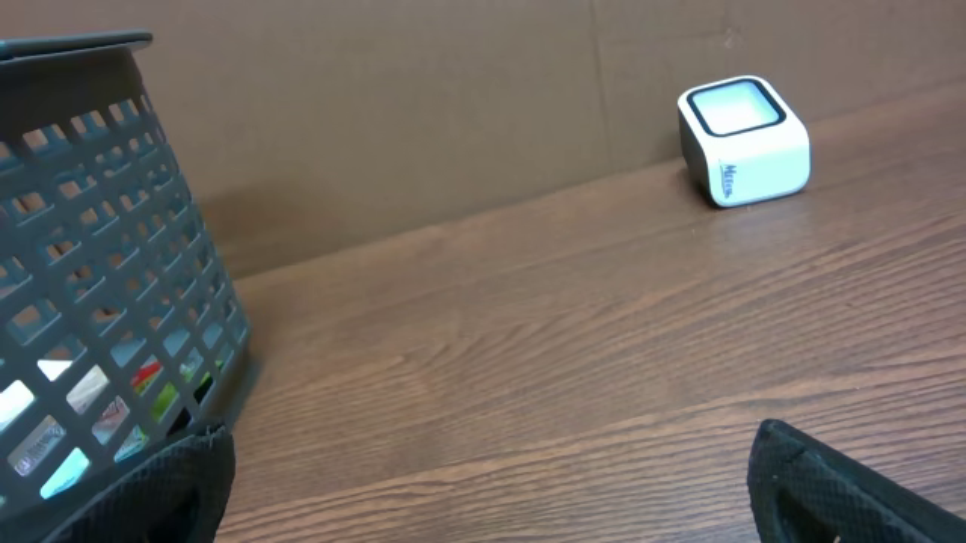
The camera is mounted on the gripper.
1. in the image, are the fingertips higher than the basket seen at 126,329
No.
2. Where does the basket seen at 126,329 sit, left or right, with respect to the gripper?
The basket seen at 126,329 is positioned to the gripper's left.
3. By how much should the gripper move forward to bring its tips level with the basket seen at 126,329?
Along where the gripper points, the separation between its tips and the basket seen at 126,329 is 17.2 cm.
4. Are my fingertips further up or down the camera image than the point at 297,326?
The fingertips are further down in the camera image.
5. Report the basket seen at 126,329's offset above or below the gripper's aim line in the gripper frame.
In the gripper frame, the vertical correction needed to align with the basket seen at 126,329 is 8.4 cm down.
